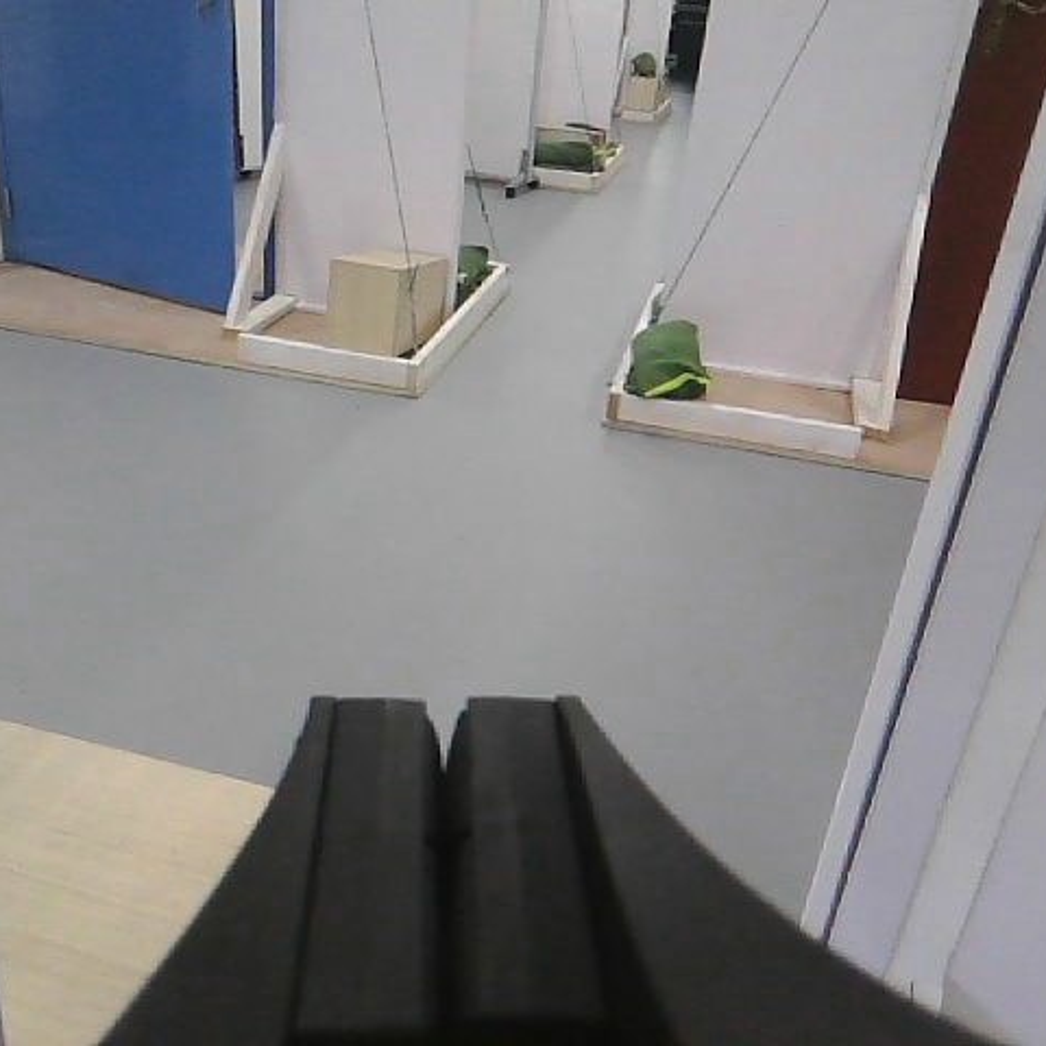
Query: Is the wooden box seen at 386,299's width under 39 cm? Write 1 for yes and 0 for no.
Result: 1
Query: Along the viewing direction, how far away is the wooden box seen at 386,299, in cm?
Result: Looks like 293 cm.
